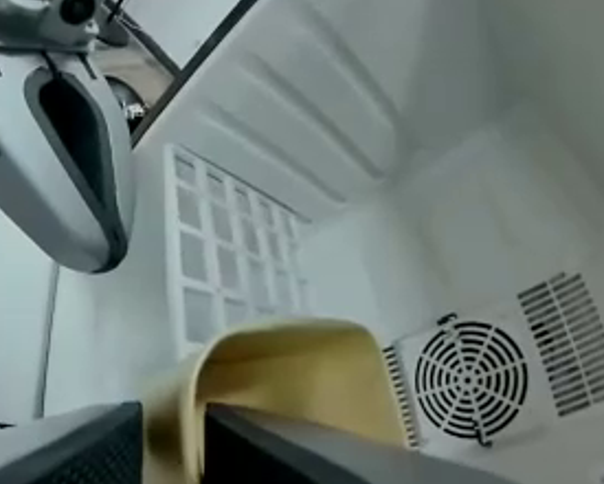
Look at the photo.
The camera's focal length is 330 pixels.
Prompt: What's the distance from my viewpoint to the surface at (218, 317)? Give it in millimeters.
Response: 173 millimeters

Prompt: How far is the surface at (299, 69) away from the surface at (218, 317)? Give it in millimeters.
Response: 156 millimeters

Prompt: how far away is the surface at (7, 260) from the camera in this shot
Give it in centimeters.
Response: 25.3 centimeters

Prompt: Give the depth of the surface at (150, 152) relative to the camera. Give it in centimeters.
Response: 21.5 centimeters

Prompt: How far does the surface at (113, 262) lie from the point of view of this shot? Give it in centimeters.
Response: 12.0 centimeters

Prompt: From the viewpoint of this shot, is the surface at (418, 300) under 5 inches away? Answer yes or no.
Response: No

